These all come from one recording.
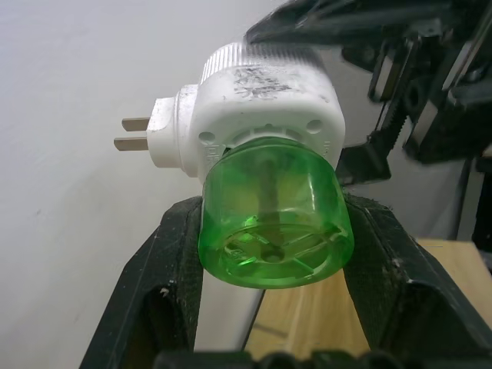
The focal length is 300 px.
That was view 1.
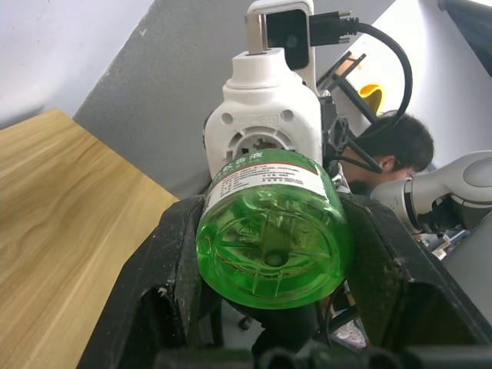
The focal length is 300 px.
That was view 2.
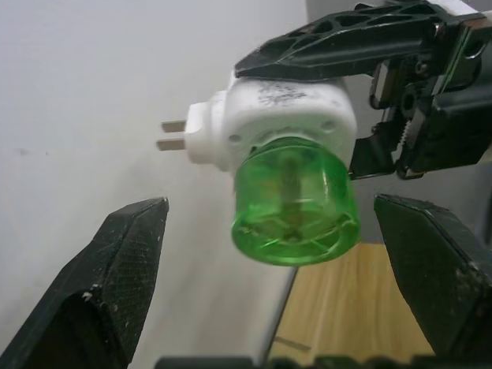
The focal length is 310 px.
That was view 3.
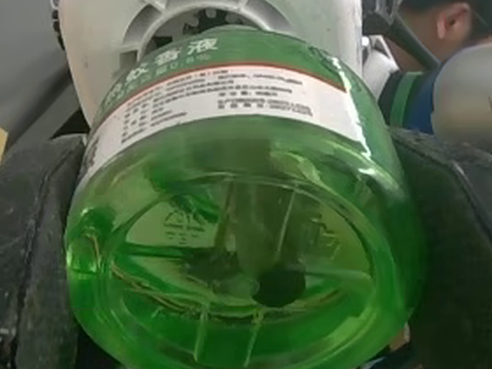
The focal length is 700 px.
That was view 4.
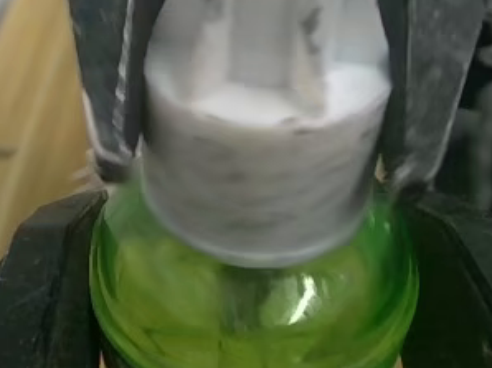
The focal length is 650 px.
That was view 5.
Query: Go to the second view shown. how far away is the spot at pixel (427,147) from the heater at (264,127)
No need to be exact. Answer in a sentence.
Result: The real-world distance between the heater at (264,127) and the spot at pixel (427,147) is approximately 87 cm.
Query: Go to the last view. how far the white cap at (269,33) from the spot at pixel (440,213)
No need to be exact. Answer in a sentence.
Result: The segment joining the white cap at (269,33) and the spot at pixel (440,213) has a length of 3 cm.
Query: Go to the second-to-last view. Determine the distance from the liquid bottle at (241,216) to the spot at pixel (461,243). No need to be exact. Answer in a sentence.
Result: distance from the liquid bottle at (241,216) to the spot at pixel (461,243) is roughly 2 cm
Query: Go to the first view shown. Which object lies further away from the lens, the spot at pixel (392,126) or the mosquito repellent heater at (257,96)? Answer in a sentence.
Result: Comparing how far the spot at pixel (392,126) and the mosquito repellent heater at (257,96) are from the camera, the farther is the spot at pixel (392,126).
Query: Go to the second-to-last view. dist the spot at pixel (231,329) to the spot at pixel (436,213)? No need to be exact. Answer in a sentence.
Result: The real-world distance between the spot at pixel (231,329) and the spot at pixel (436,213) is approximately 3 cm.
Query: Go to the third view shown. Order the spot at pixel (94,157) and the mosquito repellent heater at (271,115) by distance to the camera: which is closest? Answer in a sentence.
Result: Of the two, the spot at pixel (94,157) and the mosquito repellent heater at (271,115), the one nearest the camera is the mosquito repellent heater at (271,115).
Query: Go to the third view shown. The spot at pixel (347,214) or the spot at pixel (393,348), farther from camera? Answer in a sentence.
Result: Of the pair the spot at pixel (347,214) and the spot at pixel (393,348), the one farther out is the spot at pixel (393,348).
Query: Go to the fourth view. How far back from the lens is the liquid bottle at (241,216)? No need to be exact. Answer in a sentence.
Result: The camera is separated from the liquid bottle at (241,216) by 8 cm.
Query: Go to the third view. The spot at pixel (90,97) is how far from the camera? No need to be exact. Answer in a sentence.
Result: The distance between the lens and the spot at pixel (90,97) is 16 cm.
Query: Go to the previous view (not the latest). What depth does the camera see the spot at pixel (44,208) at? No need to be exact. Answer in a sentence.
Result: The distance from the camera to the spot at pixel (44,208) is 8 cm.
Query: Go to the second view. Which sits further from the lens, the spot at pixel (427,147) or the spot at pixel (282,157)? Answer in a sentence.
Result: Seen from the camera, of the spot at pixel (282,157) and the spot at pixel (427,147) the further one is the spot at pixel (427,147).
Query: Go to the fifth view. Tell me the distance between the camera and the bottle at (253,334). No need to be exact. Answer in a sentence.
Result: The distance between the lens and the bottle at (253,334) is 7 cm.
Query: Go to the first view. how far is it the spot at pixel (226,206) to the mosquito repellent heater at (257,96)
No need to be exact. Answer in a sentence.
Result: The Euclidean distance from the spot at pixel (226,206) to the mosquito repellent heater at (257,96) measures 3 cm.
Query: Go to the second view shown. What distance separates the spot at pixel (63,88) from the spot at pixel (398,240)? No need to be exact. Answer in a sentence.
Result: The distance separating the spot at pixel (63,88) and the spot at pixel (398,240) is roughly 61 cm.
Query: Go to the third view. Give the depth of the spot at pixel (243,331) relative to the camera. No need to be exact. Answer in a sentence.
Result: From where the picture was taken, the spot at pixel (243,331) is about 32 cm away.
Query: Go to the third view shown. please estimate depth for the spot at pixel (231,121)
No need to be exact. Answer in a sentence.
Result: The z-distance from the camera to the spot at pixel (231,121) is 11 cm.
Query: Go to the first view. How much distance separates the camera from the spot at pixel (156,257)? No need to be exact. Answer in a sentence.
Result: The distance from the camera to the spot at pixel (156,257) is 7 cm.
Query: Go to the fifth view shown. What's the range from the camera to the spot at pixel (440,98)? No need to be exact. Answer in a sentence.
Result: The distance between the lens and the spot at pixel (440,98) is 7 cm.
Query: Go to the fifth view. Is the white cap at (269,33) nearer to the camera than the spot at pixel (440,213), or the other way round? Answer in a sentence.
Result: In the comparison between the spot at pixel (440,213) and the white cap at (269,33), the closer to the camera is the white cap at (269,33).
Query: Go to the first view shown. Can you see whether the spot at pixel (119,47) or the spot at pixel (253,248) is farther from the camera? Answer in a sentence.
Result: Of the spot at pixel (119,47) and the spot at pixel (253,248), the one with the larger depth is the spot at pixel (119,47).
